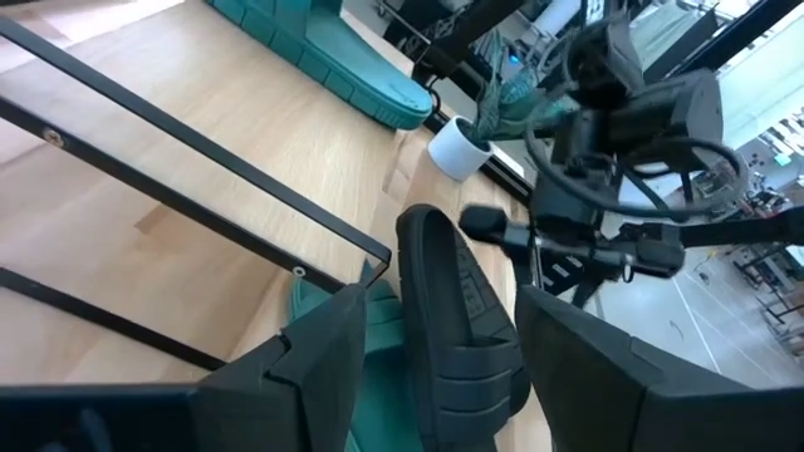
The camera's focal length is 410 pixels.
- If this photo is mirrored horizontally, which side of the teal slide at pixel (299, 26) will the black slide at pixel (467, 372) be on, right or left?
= left
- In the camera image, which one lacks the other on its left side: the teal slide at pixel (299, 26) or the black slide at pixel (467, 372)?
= the teal slide
